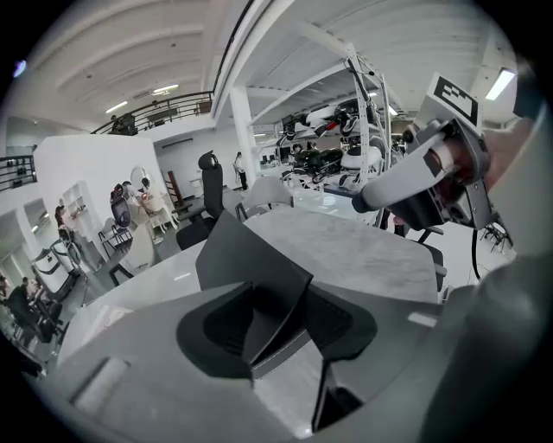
How far into the scene is the point at (x=348, y=227), counting from the camera (inches)?
=> About 16 in from the camera.
Could you estimate how far the point at (x=293, y=223) is from the camera (inches)?
=> Its depth is about 20 in.
I want to know how far the point at (x=293, y=229) is from the camera. Use inches.
=> 18 in, roughly.
